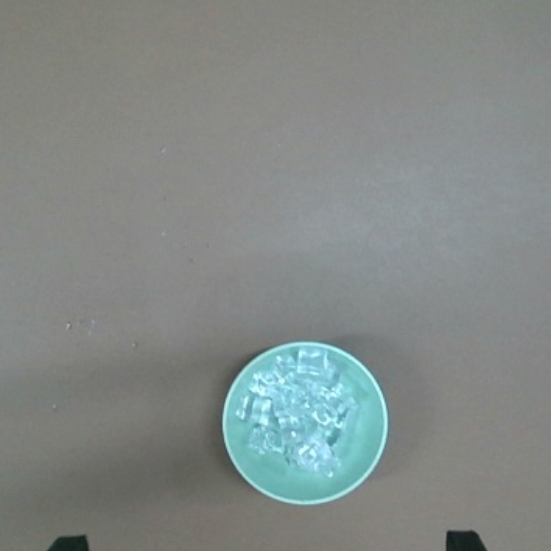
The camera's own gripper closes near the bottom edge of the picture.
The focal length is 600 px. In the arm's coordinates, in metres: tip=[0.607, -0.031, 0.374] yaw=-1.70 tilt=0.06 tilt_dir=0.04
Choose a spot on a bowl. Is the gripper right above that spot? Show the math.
Bowl: pixel (268, 473)
Going straight down, the gripper lands at: (296, 373)
Offset right in the picture ≈ -0.024 m
Offset up in the picture ≈ -0.085 m
Picture right, in the arm's axes = (cos(yaw), sin(yaw)) = (cos(-1.70), sin(-1.70)) = (-0.129, -0.992)
Picture up, in the arm's axes = (-sin(yaw), cos(yaw)) = (0.992, -0.129)
Move = offset right * picture right + offset up * picture up = -0.024 * (-0.129, -0.992) + (-0.085) * (0.992, -0.129) = (-0.081, 0.035) m
New position = tip + move = (0.607, -0.031) + (-0.081, 0.035) = (0.526, 0.004) m
Distance to move = sqrt((-0.081)^2 + 0.035^2) = 0.088 m
Lined up (within 0.02 m)? 0.088 >= 0.02, so no
